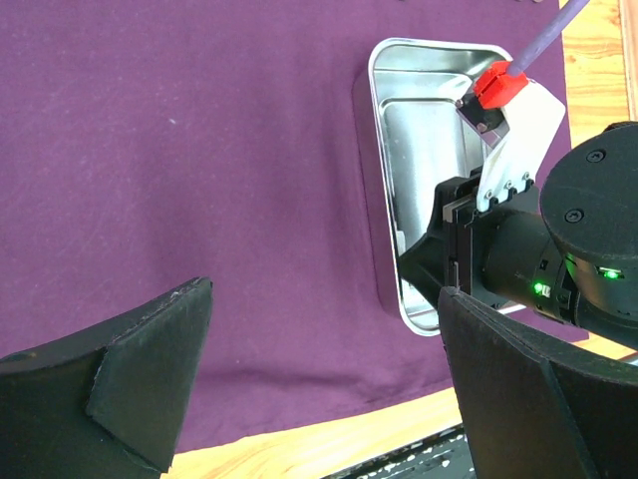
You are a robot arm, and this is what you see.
**Which one is closer to the lens, the spot at pixel (477, 41) or the spot at pixel (349, 260), in this image?**
The spot at pixel (349, 260).

**depth from camera for the spot at pixel (110, 64)**
26.6 cm.

**What's the straight distance from the spot at pixel (515, 218) over to the spot at pixel (57, 379)?**
23.6 cm.

**the camera and the spot at pixel (47, 375) more than 10 cm apart? True or false?**
False.

**How far away does the spot at pixel (286, 185) sit from the point where this was shot?**
31.4 cm.

**From the camera, how far is the spot at pixel (515, 218)?**
23.4 cm.

**Report the point-to-point distance between the spot at pixel (286, 185) and the spot at pixel (47, 375).**
26.1 cm.

